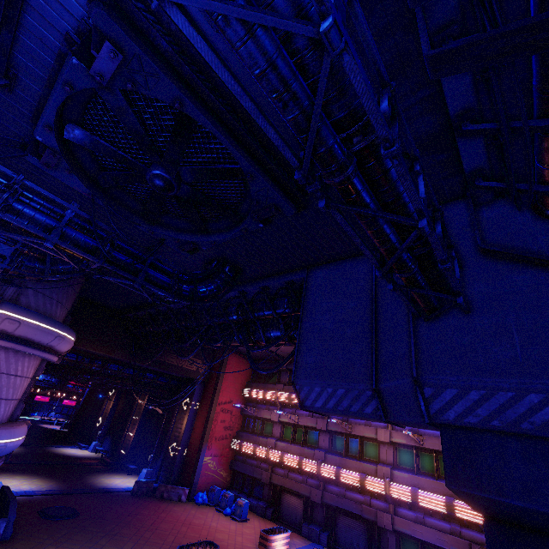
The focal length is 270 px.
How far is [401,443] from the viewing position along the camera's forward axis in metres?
18.7

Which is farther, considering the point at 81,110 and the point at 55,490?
the point at 55,490

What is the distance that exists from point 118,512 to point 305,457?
13353 mm

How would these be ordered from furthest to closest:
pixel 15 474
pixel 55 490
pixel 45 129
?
pixel 15 474 → pixel 55 490 → pixel 45 129

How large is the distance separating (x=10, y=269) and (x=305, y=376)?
36.9 feet

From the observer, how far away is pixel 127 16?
13.5ft

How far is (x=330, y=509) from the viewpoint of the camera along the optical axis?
19891mm

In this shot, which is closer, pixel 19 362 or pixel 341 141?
pixel 341 141

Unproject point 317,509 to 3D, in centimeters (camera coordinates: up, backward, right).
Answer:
(-1737, -2033, 321)

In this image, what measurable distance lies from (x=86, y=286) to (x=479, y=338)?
19.5 meters

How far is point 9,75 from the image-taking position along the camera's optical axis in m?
6.12

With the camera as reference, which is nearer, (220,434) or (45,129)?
(45,129)

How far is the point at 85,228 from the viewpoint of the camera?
27.6 ft

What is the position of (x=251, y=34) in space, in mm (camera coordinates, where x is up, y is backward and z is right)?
(1935, -2215, -183)

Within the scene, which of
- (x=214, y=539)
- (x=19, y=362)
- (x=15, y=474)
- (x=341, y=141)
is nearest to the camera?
(x=341, y=141)

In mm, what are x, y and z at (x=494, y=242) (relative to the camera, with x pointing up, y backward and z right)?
(721, -6156, 4935)

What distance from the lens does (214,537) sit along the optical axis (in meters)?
17.0

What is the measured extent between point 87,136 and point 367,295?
8.77 metres

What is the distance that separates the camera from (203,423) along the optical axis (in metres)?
25.8

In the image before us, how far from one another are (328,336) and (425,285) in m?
4.65

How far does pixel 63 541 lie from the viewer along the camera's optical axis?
44.2 ft

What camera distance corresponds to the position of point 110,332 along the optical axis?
72.9 ft

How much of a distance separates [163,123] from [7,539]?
1969 centimetres
